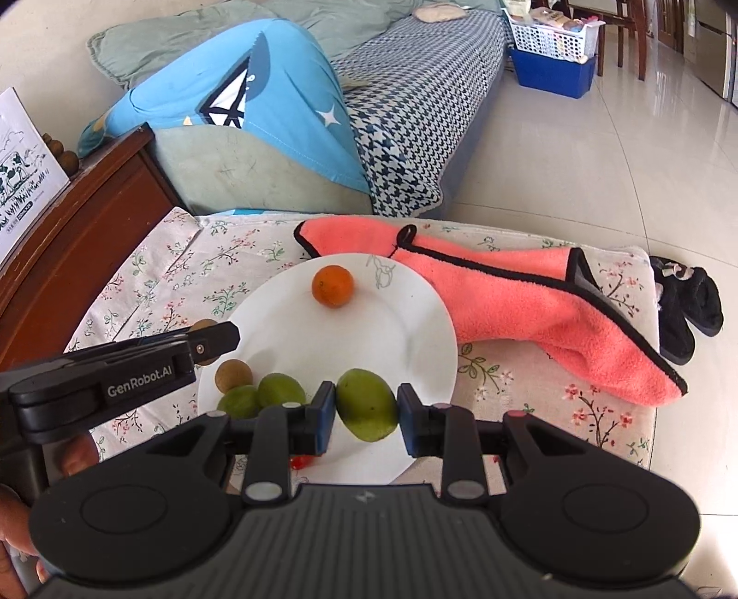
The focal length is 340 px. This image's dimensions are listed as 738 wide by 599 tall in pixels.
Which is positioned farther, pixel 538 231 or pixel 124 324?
pixel 538 231

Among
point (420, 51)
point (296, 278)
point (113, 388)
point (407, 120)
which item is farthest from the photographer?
point (420, 51)

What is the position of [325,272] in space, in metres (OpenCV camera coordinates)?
(-0.029, -0.029, 0.260)

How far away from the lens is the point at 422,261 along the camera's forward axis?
9.97 inches

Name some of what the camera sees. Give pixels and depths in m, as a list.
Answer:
- green fruit (366, 410): 0.130 m
- pink towel (530, 295): 0.189 m
- orange (332, 285): 0.256 m
- white plate (406, 331): 0.236 m

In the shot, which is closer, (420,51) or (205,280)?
(205,280)

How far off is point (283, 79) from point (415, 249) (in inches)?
8.17

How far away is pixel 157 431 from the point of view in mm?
253

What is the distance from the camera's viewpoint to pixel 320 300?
26.4cm

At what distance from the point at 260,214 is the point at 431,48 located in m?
0.667

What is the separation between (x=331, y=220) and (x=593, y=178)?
0.868m

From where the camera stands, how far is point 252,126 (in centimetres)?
31.6

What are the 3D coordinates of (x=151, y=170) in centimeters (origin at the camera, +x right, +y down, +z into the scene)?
(-32.5, -21.4, 42.1)

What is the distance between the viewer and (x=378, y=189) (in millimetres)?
432

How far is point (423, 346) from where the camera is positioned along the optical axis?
0.728ft

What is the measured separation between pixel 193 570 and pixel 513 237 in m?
0.314

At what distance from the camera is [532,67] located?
1118 mm

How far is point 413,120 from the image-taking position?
0.492 meters
